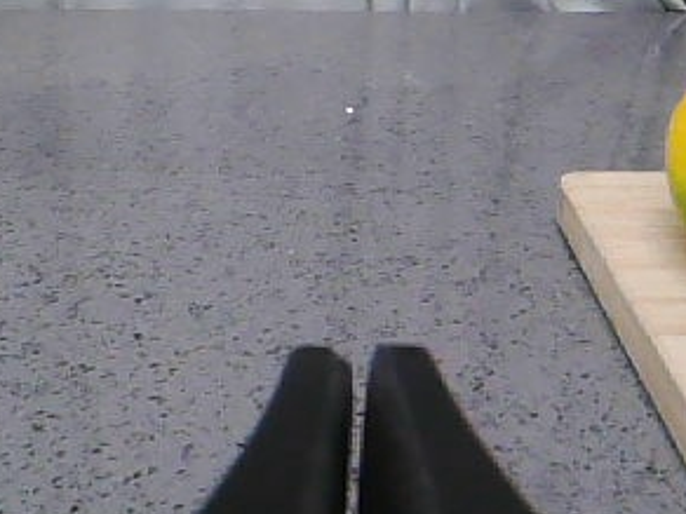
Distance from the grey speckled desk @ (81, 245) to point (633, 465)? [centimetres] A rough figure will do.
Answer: 21
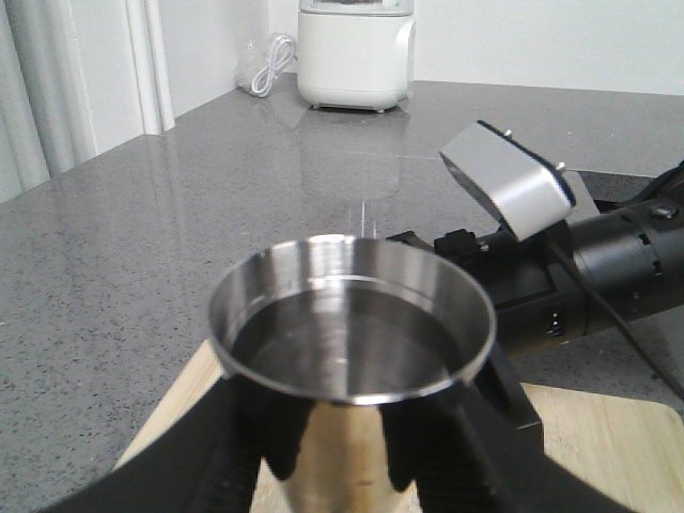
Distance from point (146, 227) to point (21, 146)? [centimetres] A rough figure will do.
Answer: 20
